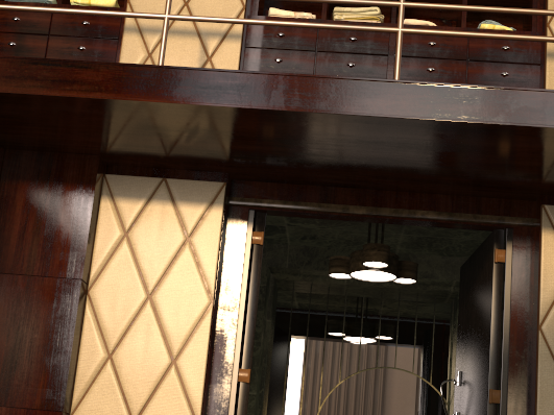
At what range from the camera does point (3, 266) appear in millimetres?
4288

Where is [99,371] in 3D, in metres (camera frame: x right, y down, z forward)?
(-0.82, 0.75, 4.21)

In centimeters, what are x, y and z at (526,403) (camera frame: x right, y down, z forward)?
(115, 90, 419)

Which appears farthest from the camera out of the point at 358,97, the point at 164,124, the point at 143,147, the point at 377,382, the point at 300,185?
the point at 377,382

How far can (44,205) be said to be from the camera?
14.3 feet

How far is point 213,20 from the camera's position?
3935 millimetres

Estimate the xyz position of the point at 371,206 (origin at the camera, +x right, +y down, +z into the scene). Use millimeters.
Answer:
(460, -1, 4497)

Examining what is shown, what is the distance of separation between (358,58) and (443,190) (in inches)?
31.5

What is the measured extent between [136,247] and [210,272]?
0.37 m

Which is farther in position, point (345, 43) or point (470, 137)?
point (345, 43)

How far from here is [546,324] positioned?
4167 mm

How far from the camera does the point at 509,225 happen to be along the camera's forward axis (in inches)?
176

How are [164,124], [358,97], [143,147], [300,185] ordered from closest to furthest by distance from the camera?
[358,97] → [164,124] → [143,147] → [300,185]

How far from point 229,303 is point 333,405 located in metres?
1.88

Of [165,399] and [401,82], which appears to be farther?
[165,399]

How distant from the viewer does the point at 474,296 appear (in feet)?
15.7

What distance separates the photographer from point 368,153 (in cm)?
410

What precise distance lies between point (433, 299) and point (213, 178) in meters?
2.28

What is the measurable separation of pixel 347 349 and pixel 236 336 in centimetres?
187

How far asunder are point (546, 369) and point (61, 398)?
2178 millimetres

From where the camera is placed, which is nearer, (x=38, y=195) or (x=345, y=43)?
(x=38, y=195)

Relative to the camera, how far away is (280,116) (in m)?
3.80

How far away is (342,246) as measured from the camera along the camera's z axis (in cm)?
592
